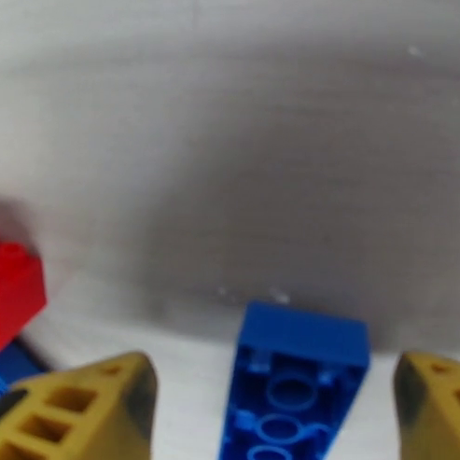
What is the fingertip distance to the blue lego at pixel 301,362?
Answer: 0.007 m.
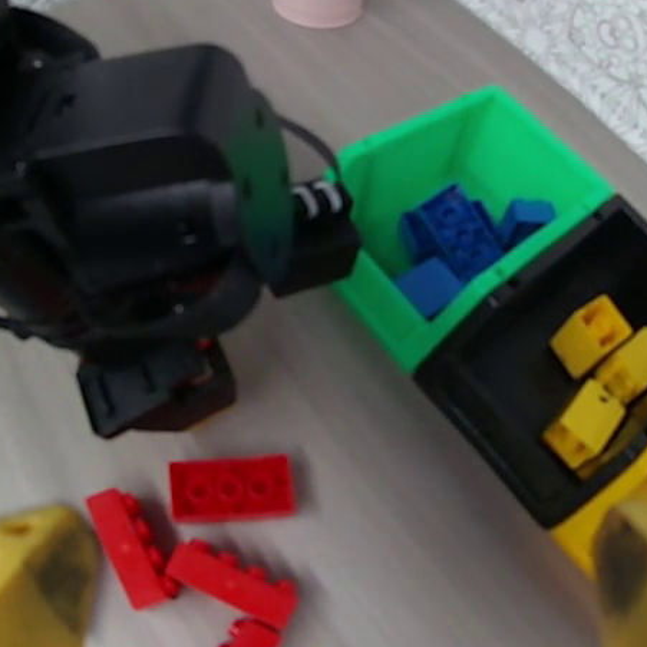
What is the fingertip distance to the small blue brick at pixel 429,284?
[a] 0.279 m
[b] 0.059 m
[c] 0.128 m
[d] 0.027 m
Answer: a
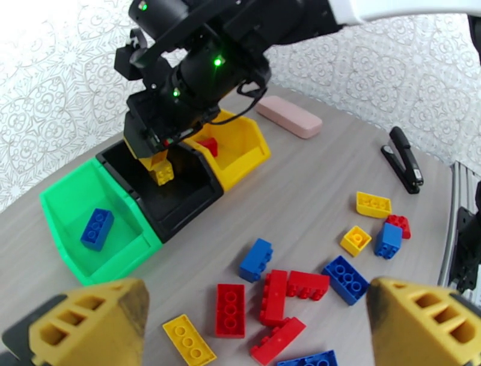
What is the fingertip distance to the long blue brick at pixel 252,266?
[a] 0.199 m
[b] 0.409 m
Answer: a
